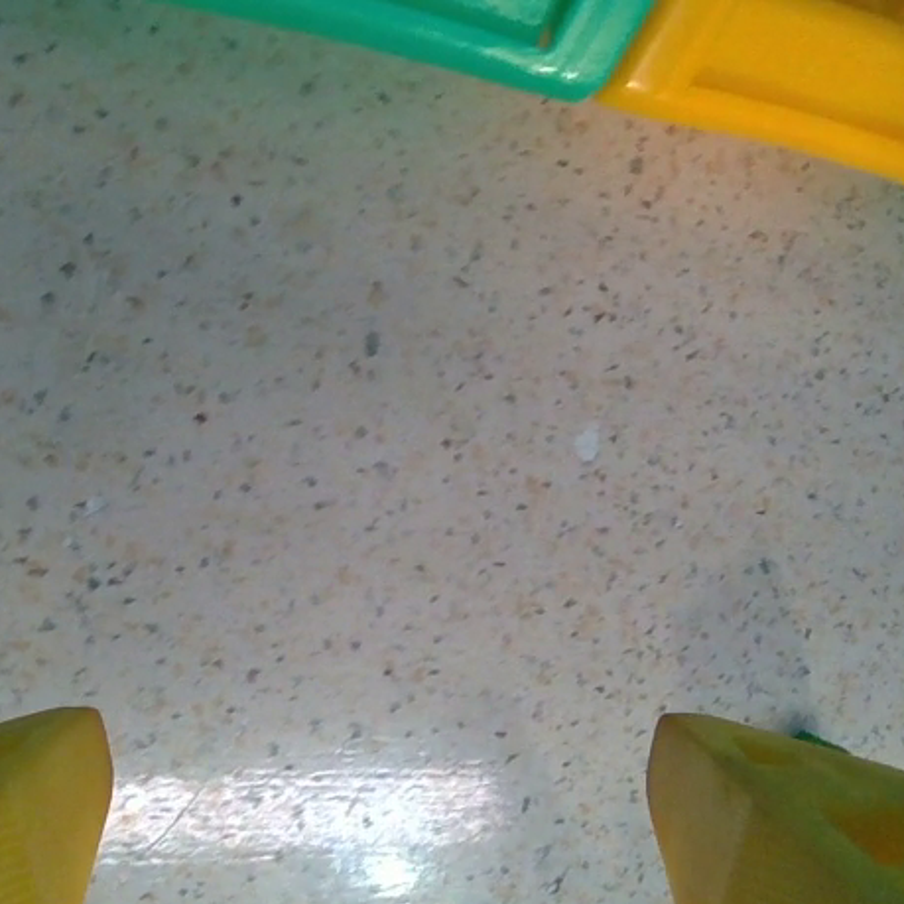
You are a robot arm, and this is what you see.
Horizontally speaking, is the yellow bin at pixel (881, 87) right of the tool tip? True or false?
True.
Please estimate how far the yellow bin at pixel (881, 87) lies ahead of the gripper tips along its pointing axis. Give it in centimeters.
The yellow bin at pixel (881, 87): 11.9 centimeters.
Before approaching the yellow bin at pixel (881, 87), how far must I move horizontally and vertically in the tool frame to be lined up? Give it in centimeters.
The gripper should go 10.8 centimeters right and 7.2 centimeters up.
